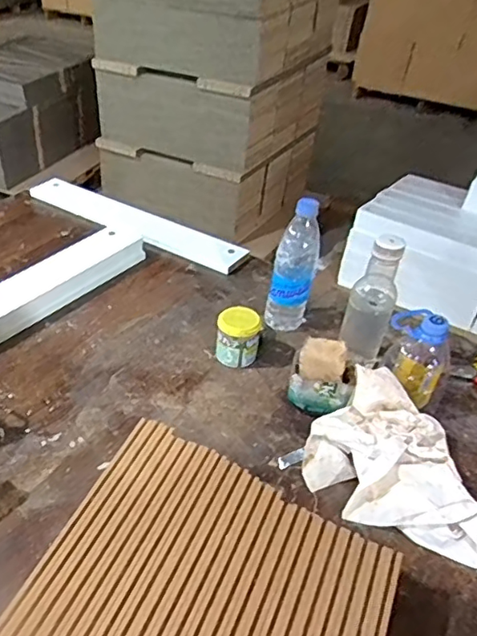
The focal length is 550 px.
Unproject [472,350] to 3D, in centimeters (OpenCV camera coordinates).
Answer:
(36.4, 5.8, 93.7)

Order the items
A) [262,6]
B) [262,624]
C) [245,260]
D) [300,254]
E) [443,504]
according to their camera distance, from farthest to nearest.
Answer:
1. [262,6]
2. [245,260]
3. [300,254]
4. [443,504]
5. [262,624]

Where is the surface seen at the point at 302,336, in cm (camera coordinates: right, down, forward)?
(10.2, 3.5, 94.2)

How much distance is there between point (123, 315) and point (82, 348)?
0.11m

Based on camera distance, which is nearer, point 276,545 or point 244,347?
point 276,545

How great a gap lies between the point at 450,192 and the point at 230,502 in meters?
1.82

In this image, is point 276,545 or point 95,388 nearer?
point 276,545

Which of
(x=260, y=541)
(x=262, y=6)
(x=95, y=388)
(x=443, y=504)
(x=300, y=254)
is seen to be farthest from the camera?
(x=262, y=6)

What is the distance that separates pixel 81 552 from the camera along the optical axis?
1.689 ft

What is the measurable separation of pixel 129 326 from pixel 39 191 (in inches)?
20.46

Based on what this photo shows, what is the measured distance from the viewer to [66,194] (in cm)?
126.6

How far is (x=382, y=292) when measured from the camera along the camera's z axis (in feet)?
2.75

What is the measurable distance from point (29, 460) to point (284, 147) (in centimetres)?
203.0

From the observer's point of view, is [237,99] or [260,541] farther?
[237,99]

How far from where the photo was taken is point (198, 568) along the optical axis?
523mm

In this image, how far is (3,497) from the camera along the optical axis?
0.64 metres

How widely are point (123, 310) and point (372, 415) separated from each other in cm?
45.7

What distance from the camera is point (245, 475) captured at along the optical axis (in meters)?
0.61

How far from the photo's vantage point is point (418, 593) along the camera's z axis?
59.5 cm

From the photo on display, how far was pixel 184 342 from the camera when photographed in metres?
0.92

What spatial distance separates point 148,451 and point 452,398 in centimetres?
46.8

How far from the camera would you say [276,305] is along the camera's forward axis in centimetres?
94.4

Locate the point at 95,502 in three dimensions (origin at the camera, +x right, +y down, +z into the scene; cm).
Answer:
(-15.6, 20.1, 56.9)
